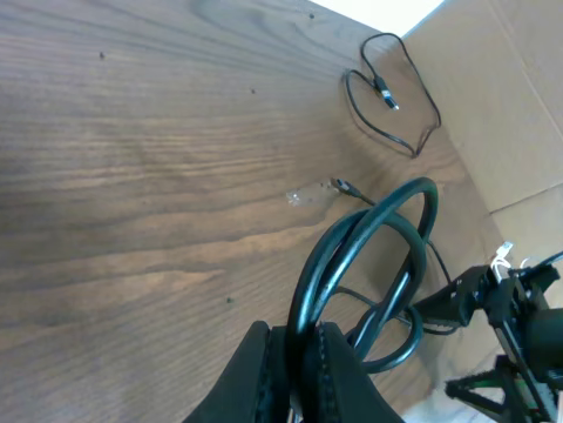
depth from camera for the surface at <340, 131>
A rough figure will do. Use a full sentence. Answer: From the viewpoint of this photo, the surface at <340, 131> is 48 cm away.
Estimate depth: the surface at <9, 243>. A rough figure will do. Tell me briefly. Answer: The surface at <9, 243> is at a depth of 20 cm.
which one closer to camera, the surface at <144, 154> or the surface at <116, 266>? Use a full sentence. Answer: Of the surface at <144, 154> and the surface at <116, 266>, the lower depth value goes to the surface at <116, 266>.
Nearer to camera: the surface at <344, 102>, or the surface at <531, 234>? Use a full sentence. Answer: Comparing the surface at <344, 102> and the surface at <531, 234>, the smaller distance from the camera belongs to the surface at <344, 102>.
